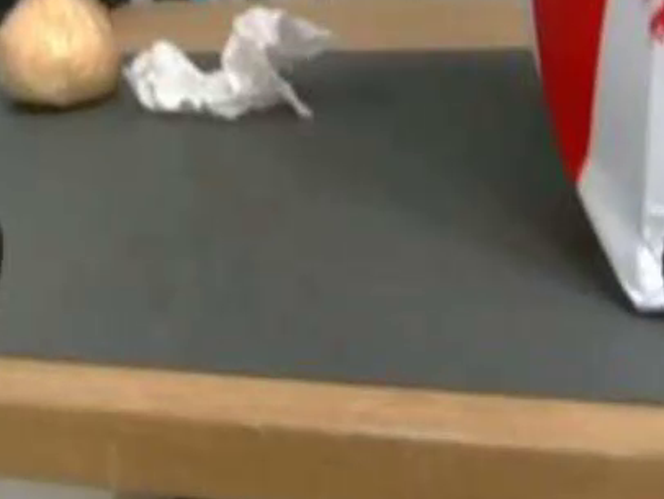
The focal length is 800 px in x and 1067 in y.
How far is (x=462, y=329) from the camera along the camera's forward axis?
0.275 meters

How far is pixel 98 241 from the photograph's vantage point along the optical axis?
0.346 m

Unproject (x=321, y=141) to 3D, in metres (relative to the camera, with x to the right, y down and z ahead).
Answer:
(-0.007, -0.045, 0.443)

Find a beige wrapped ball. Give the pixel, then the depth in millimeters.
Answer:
(56, 44), 491 millimeters

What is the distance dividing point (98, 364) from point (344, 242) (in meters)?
0.112

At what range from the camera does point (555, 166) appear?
398mm

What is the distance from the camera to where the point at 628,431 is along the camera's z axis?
0.748 feet

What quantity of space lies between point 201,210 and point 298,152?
77 millimetres

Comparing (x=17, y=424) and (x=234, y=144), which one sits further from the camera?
(x=234, y=144)

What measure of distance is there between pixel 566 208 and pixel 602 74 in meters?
0.081

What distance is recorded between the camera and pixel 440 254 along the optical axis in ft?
1.058

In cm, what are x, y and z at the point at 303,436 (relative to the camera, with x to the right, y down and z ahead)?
(-0.9, 4.2, 23.8)

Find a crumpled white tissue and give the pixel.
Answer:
[226,66]

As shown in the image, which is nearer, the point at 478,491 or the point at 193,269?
the point at 478,491

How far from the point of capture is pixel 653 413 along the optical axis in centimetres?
23.4

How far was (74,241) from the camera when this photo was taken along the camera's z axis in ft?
1.137

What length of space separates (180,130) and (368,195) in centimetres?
14.3

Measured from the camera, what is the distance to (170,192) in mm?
386

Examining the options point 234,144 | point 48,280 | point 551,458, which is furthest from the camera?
point 234,144
